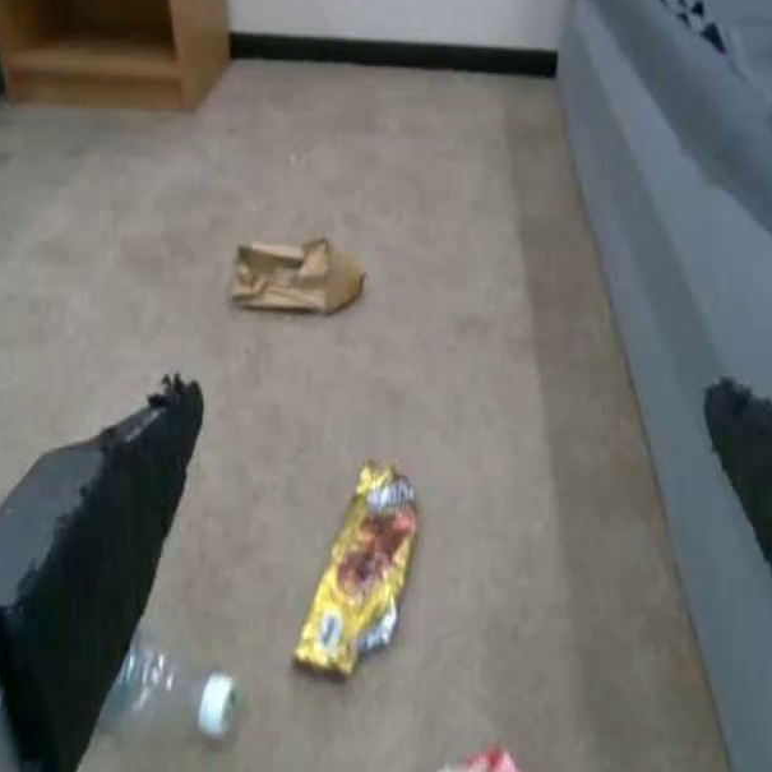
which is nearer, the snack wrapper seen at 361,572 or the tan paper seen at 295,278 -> the snack wrapper
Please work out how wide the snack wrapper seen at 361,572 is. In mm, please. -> 73mm
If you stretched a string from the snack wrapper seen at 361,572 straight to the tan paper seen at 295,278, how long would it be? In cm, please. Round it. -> 38cm
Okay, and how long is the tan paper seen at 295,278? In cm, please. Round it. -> 18cm
